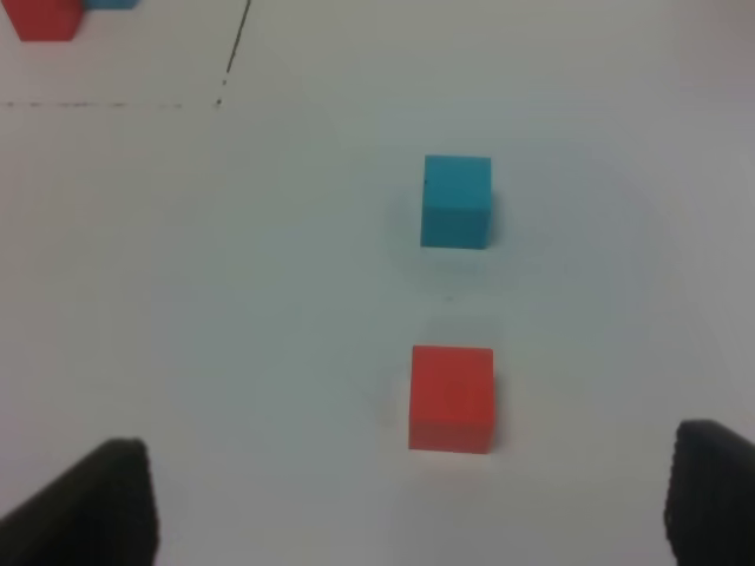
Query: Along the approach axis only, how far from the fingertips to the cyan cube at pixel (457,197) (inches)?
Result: 11.9 inches
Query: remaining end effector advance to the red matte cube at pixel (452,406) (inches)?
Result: 7.6 inches
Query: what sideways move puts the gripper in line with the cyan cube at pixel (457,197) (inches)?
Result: right 2.0 inches
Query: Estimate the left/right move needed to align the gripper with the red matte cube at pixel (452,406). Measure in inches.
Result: right 1.5 inches
